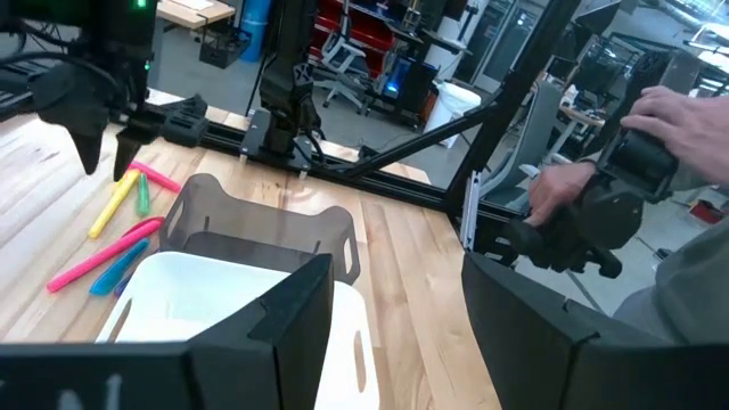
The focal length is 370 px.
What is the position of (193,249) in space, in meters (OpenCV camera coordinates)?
(-0.204, 0.048, 0.429)

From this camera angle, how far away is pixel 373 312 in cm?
46.3

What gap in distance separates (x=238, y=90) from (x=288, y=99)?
110.23 inches

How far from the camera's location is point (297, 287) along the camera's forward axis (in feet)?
0.265

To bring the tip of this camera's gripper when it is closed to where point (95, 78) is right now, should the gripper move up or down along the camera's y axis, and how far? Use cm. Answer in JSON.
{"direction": "up", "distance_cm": 13.2}

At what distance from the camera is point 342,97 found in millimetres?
3978

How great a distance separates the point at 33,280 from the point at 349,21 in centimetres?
369.9

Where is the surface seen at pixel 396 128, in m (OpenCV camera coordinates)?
(0.307, -0.833, 3.824)

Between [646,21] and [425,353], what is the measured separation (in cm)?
565.1

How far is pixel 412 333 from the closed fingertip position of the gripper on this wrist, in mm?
376

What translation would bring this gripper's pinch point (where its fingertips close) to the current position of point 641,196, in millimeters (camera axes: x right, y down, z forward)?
(229, -30, 208)

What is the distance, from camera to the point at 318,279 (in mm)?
86

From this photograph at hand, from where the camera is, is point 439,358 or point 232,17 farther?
point 232,17

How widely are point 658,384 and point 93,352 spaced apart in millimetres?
62

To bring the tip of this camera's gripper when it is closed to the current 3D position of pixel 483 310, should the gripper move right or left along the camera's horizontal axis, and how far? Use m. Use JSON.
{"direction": "right", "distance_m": 0.019}

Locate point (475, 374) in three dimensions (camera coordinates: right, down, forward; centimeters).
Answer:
(13.0, 19.8, 43.9)

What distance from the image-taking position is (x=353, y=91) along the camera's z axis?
3760 mm

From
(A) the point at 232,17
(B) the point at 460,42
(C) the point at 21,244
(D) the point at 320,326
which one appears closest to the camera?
(D) the point at 320,326

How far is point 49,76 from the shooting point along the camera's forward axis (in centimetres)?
30.8

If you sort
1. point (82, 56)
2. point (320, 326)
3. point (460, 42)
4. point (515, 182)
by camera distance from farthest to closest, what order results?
point (460, 42) → point (515, 182) → point (82, 56) → point (320, 326)

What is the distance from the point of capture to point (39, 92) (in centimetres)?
30.6

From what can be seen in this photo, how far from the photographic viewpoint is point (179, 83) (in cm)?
276.7

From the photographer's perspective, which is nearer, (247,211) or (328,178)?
(247,211)

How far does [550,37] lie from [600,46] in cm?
501.2

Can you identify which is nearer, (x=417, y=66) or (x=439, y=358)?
(x=439, y=358)

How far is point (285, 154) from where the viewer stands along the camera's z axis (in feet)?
2.175

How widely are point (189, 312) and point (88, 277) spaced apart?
0.111m
